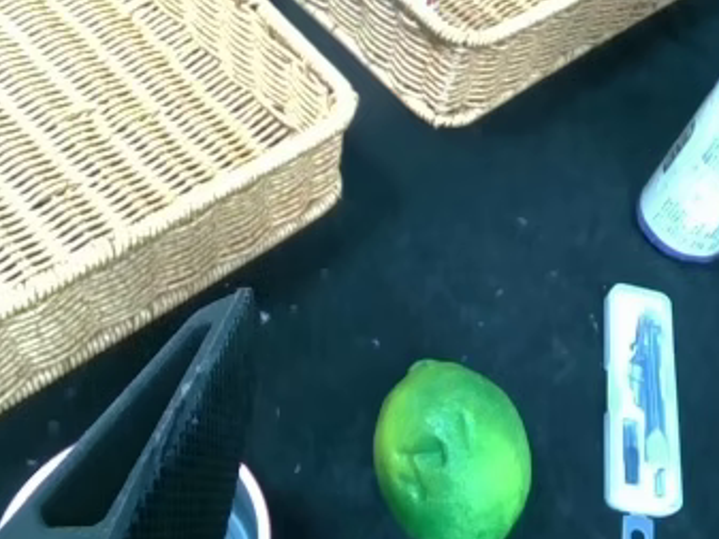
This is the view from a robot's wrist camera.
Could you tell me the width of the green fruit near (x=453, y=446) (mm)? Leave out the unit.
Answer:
69
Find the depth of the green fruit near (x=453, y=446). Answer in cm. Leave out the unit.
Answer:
26.8
